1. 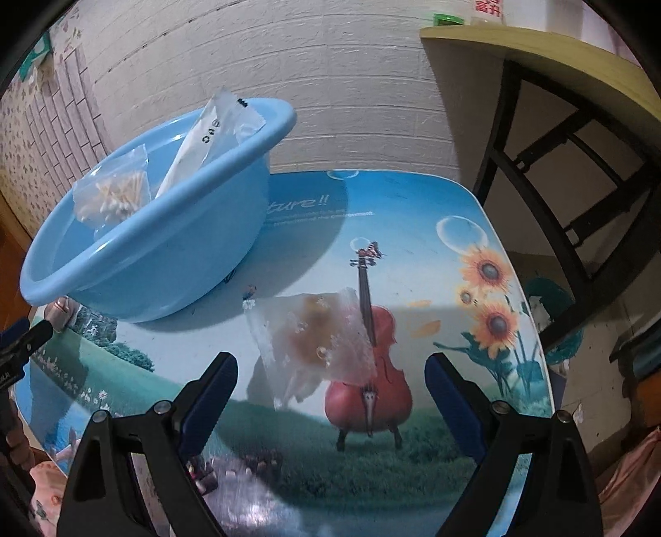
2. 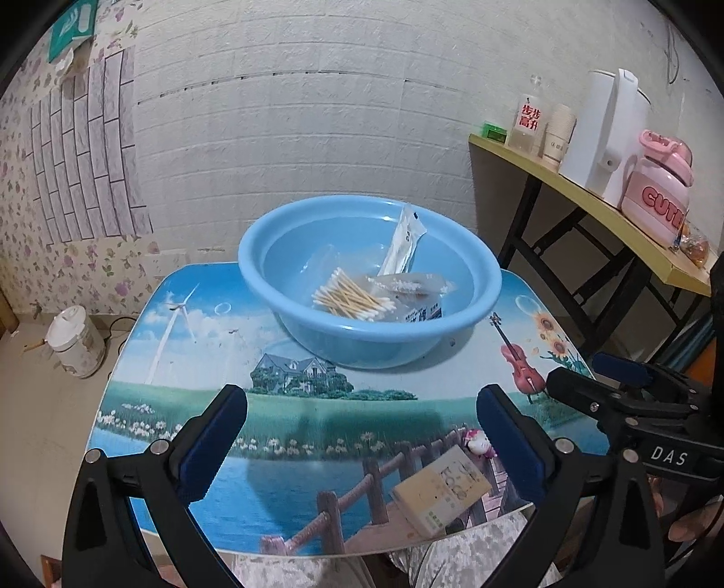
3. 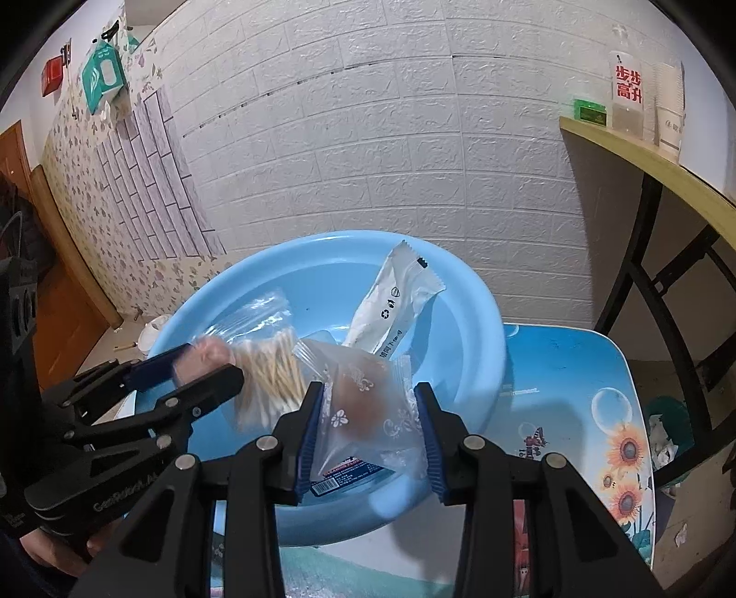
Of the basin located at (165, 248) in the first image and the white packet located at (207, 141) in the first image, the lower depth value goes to the basin.
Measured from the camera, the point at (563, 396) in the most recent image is 0.20 metres away.
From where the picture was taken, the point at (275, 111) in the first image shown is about 0.15 metres away.
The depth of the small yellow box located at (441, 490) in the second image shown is 0.16 metres.
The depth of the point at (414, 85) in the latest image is 0.38 metres.
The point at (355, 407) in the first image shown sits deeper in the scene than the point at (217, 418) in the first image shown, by 0.04 metres.
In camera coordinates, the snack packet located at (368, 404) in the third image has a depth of 0.10 metres.
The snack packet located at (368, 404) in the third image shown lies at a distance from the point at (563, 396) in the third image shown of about 0.20 metres.
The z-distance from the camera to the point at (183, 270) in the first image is 0.12 metres.
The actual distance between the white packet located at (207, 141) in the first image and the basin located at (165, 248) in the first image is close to 0.10 metres.
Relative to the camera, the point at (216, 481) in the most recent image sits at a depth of 0.06 metres.
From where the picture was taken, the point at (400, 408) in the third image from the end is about 0.12 metres away.
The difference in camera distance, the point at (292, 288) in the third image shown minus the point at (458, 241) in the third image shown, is -0.31 metres.
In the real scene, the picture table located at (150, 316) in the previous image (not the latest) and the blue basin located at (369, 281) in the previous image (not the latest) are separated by 0.28 metres, point to point.
